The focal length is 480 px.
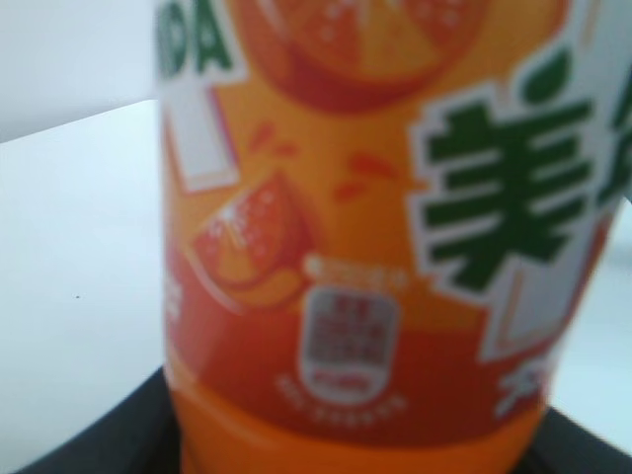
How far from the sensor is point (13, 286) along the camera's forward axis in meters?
0.276

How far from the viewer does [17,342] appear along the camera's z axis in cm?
24.5

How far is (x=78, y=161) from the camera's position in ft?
1.356

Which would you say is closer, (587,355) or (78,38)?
(587,355)

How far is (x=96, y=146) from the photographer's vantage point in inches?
17.44

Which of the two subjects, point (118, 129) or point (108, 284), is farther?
point (118, 129)

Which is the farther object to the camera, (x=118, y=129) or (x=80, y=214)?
(x=118, y=129)

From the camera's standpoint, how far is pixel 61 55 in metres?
0.521

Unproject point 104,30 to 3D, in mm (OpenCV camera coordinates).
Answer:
(-240, -216, 547)

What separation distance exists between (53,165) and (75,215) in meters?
0.082

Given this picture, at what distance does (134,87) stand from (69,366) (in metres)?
0.430

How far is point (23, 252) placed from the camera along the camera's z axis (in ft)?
0.991

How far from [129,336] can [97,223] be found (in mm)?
114

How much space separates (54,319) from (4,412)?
0.187 feet

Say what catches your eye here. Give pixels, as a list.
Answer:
- label [375,248]

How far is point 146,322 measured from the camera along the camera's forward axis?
0.899ft

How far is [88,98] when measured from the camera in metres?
0.549

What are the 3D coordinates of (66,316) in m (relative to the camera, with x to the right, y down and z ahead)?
(-0.137, 0.051, 0.266)
